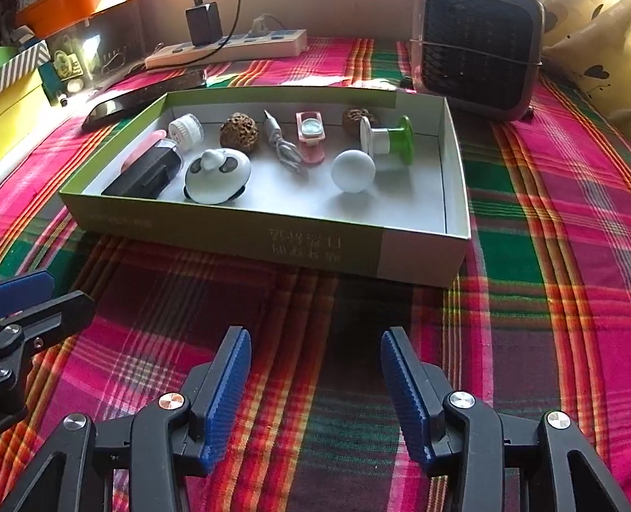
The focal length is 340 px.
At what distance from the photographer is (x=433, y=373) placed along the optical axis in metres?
0.090

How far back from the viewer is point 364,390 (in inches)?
5.09

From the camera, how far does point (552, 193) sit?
0.201 m

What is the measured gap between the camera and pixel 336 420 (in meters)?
0.122

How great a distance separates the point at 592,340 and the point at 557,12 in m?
0.483

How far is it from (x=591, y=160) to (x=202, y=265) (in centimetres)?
33.8

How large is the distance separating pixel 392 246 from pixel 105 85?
0.593 meters

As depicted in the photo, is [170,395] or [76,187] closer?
[170,395]

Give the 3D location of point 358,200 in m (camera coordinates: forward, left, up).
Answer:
(0.200, -0.025, 0.033)

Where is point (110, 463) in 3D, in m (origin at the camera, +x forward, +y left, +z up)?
(0.060, 0.050, -0.051)

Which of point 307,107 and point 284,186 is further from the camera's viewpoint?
point 307,107

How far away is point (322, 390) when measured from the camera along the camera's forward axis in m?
0.131

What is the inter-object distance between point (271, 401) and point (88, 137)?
35.6 centimetres

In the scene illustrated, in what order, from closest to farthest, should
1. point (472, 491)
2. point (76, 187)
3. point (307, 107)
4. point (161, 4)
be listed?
point (472, 491) < point (76, 187) < point (307, 107) < point (161, 4)

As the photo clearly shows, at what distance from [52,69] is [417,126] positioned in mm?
699

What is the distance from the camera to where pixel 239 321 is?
15.3 centimetres

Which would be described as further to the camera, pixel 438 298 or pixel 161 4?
pixel 161 4

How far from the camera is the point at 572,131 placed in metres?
0.267

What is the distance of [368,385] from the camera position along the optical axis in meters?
0.131

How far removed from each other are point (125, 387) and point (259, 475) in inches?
2.93

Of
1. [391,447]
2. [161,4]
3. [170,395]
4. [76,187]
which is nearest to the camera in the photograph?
[170,395]

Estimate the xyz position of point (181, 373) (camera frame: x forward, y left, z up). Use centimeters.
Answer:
(13.7, 6.0, -5.3)

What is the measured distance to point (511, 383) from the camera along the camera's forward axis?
4.85 inches
